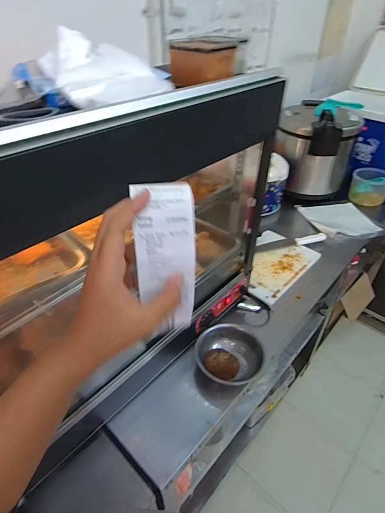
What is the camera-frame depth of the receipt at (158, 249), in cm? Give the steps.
Edges: (160, 183), (172, 329)
Actual span parallel to the image plane ≈ 14.1 cm
Apparent span = √((172 - 160)² + (329 - 183)²) = 146 px
Focal length ≈ 310 px
Distance = focal length × actual span / apparent span = 310 × 14.1 / 146 = 29.9 cm
